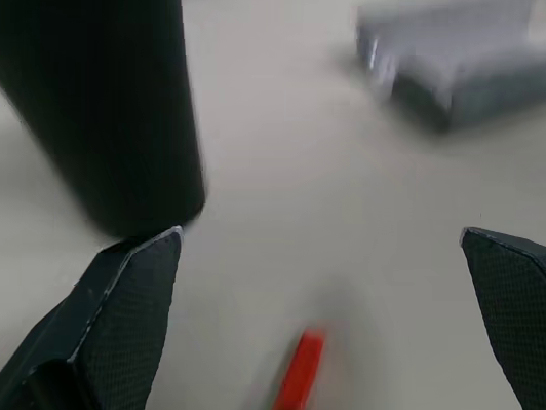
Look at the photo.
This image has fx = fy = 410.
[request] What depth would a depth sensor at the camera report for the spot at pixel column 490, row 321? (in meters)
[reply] ~0.088 metres.
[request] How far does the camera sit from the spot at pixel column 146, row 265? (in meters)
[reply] ~0.080 metres.
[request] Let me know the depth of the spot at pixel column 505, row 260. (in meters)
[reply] ~0.082 metres.
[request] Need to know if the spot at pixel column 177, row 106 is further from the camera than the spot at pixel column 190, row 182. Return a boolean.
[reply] False
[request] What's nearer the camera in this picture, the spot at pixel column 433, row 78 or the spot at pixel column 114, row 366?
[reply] The spot at pixel column 114, row 366.
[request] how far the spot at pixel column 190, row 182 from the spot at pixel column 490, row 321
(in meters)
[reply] ~0.139 metres.
